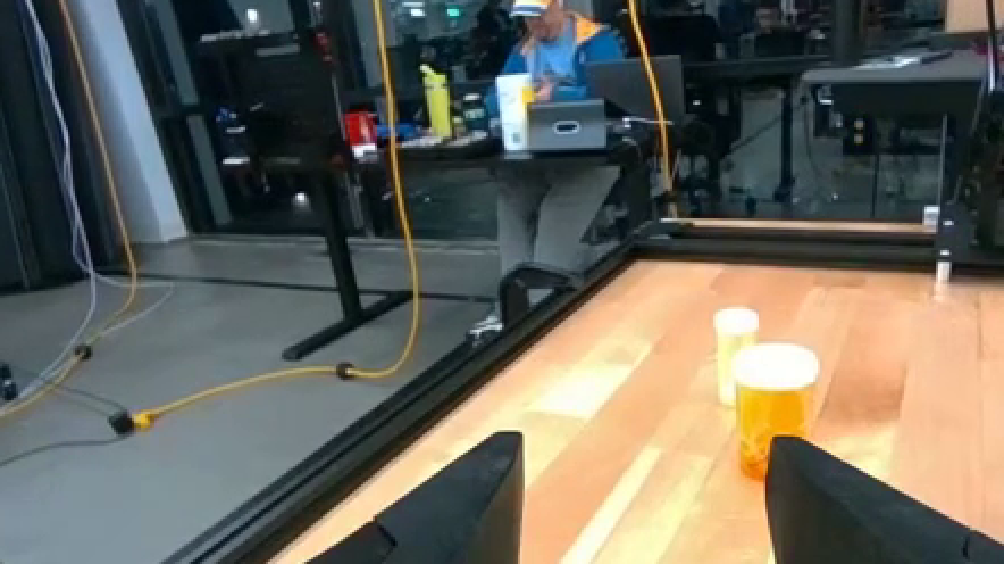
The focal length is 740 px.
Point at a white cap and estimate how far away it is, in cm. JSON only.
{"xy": [775, 367], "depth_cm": 39.0}
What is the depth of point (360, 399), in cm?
250.4
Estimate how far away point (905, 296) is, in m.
0.637
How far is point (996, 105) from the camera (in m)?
0.606
